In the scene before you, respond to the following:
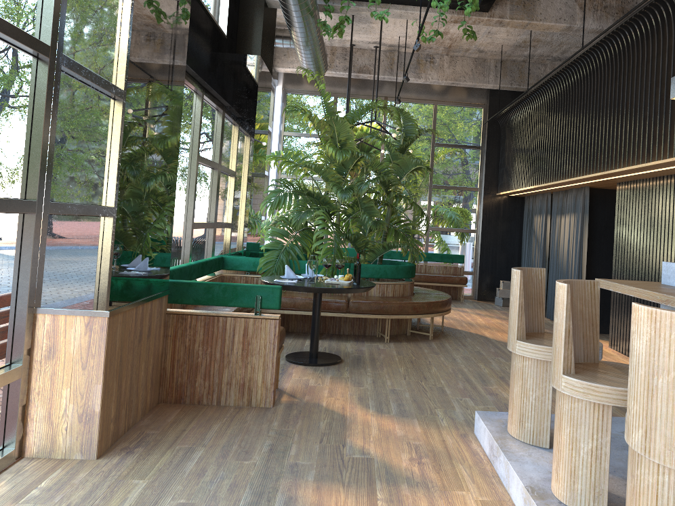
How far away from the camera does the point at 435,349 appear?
6.61m

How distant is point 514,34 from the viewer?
9015mm

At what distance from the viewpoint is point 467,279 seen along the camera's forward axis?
35.7ft

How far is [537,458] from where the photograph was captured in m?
3.20

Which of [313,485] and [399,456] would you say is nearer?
[313,485]

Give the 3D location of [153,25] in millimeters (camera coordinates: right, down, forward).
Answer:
(-1095, -1356, 3600)

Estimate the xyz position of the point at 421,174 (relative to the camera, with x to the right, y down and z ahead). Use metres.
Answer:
(1.61, -1.51, 11.45)

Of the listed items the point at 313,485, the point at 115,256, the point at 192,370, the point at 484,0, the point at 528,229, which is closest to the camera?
the point at 313,485

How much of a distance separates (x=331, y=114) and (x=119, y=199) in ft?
16.6

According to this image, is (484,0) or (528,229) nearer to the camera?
(484,0)

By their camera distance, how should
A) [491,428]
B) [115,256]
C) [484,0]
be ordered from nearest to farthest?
[115,256] → [491,428] → [484,0]

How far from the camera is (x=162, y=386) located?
440 centimetres

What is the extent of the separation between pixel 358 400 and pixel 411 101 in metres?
7.91

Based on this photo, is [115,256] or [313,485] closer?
[313,485]

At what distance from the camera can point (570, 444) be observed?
2650 mm

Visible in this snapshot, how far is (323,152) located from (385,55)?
3.98m

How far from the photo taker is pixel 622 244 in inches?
272

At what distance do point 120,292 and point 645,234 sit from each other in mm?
5404

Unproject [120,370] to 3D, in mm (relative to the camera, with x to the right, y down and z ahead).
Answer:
(-1221, 656, 3617)

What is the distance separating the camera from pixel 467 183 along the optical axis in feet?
37.5

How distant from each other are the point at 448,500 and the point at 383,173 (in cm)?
554

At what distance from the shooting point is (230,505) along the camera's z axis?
2.93 m

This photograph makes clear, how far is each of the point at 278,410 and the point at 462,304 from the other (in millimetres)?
6819
